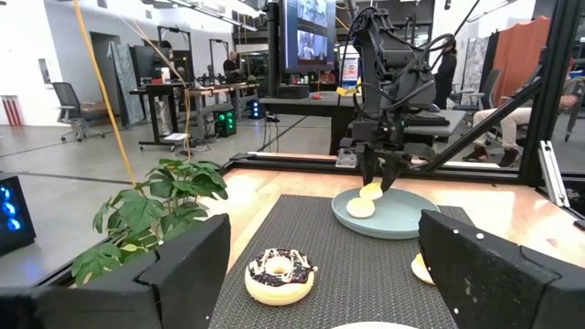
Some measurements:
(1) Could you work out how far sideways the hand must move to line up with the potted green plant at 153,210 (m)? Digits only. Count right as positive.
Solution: -0.184
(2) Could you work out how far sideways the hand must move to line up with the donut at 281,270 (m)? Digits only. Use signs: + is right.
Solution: -0.028
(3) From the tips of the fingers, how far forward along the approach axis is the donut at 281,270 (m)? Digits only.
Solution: 0.194
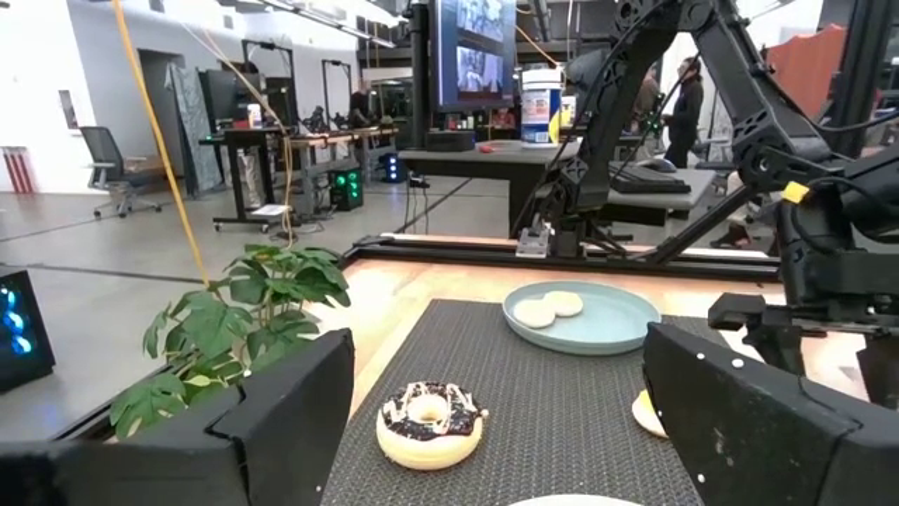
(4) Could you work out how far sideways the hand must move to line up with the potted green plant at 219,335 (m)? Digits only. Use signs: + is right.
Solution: -0.190
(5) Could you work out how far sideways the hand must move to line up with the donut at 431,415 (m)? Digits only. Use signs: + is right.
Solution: -0.028
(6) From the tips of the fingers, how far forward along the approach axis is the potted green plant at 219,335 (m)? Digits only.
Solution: 0.209
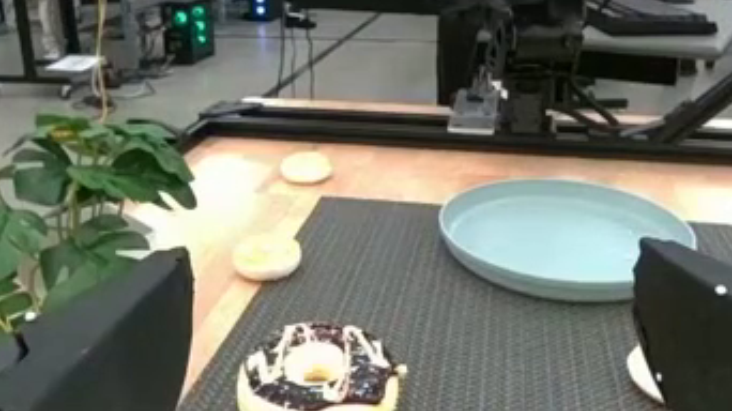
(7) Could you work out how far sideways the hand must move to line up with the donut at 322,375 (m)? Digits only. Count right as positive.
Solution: -0.022
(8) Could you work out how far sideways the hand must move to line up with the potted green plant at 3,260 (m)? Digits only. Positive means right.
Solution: -0.183
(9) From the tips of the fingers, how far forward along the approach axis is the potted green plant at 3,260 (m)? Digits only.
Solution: 0.209
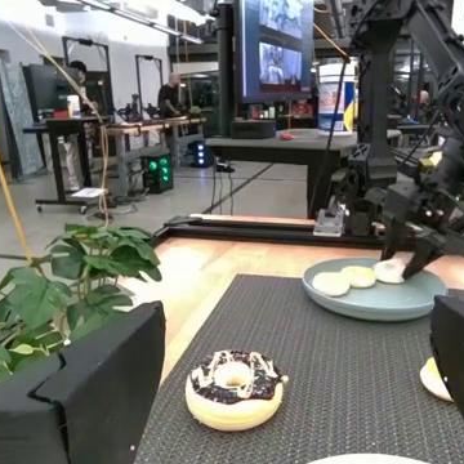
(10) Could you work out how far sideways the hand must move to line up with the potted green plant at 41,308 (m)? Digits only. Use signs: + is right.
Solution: -0.190
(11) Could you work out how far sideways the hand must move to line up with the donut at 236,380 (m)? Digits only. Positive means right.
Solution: -0.028
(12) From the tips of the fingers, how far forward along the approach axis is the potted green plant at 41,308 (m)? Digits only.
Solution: 0.208
